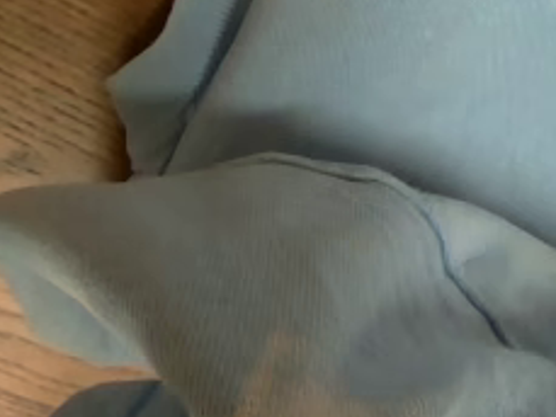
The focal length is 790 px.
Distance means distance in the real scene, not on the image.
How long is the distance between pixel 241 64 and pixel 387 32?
0.123 ft

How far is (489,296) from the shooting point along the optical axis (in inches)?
8.28

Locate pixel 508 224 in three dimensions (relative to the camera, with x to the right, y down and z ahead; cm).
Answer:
(6.3, 0.4, 21.6)

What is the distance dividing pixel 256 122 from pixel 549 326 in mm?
98

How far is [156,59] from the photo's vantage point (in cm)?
19.9

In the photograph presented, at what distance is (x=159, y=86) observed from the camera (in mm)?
202

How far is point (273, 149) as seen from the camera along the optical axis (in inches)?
8.22

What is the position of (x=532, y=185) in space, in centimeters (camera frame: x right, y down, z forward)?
(7.0, -0.6, 21.7)

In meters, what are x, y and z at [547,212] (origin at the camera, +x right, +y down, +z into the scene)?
(0.075, 0.001, 0.220)

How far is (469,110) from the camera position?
20.8 cm

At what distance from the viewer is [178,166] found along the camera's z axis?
207 mm

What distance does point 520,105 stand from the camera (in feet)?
0.68

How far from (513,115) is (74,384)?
0.499 feet

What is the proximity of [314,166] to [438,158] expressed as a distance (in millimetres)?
35

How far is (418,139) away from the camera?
8.31 inches

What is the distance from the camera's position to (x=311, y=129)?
8.19 inches
